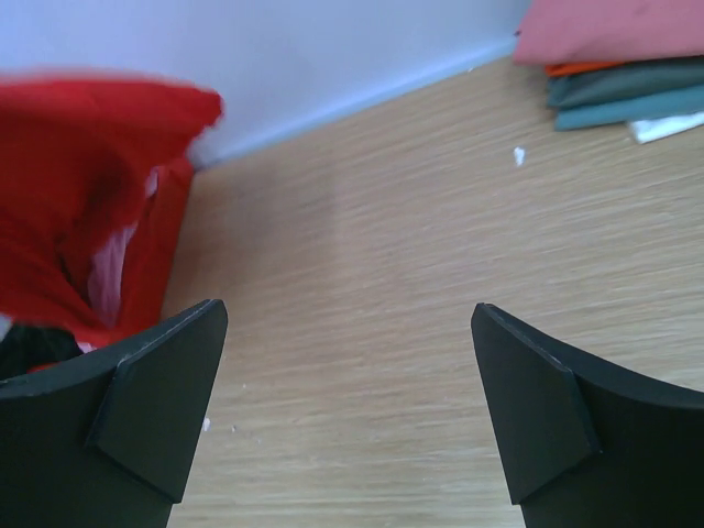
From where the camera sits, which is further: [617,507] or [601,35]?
[601,35]

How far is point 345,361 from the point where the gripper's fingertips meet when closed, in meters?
0.38

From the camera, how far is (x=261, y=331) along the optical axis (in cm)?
59.4

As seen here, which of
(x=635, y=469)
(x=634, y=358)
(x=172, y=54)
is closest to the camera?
(x=635, y=469)

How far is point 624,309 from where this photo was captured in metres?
0.41

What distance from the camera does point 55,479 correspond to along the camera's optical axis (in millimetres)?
69

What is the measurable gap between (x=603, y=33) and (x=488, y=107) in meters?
0.17

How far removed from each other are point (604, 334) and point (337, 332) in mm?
293

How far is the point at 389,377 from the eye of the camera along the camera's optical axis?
48.6 cm

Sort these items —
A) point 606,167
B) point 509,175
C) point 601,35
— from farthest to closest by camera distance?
1. point 509,175
2. point 606,167
3. point 601,35

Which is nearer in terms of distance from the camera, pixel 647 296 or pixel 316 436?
pixel 647 296

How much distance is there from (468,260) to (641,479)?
45.5 centimetres

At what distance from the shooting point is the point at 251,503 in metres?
0.49

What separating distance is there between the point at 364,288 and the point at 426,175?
180 mm

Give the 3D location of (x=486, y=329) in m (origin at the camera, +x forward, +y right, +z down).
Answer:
(0.137, 0.042, 0.021)

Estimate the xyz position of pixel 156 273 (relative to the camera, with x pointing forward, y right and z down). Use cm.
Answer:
(70.0, -32.1, 1.6)

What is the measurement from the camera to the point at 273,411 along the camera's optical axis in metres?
0.53

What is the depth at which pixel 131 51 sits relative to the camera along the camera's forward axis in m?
0.65

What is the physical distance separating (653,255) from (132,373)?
1.581 feet

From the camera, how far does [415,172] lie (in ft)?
1.98

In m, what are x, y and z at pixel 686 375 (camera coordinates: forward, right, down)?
(0.371, 0.290, 0.098)

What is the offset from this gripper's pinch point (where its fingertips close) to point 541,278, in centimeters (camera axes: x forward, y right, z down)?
(31.2, 20.5, -0.2)

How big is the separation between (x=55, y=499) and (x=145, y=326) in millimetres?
653

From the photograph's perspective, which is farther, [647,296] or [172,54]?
[172,54]

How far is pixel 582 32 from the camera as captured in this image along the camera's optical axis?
455 millimetres

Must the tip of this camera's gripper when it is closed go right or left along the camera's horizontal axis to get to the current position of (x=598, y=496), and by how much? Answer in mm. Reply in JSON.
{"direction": "right", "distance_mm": 46}

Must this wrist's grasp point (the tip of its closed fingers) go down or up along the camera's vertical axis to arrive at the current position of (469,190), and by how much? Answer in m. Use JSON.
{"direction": "up", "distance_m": 0.111}
